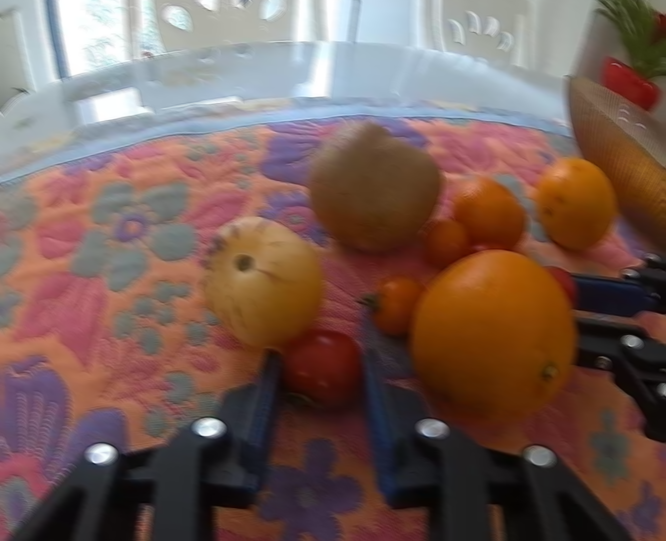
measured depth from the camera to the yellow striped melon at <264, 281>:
11 cm
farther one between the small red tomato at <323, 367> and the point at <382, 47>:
The point at <382, 47>
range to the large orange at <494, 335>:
9 cm
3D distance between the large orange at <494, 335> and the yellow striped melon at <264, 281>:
7 cm
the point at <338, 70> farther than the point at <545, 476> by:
31 cm
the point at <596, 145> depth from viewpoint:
21 cm
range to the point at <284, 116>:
25 cm
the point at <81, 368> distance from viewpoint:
11 cm
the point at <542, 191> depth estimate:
19 cm
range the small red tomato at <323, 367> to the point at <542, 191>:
17 cm
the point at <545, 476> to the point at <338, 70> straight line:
41 cm
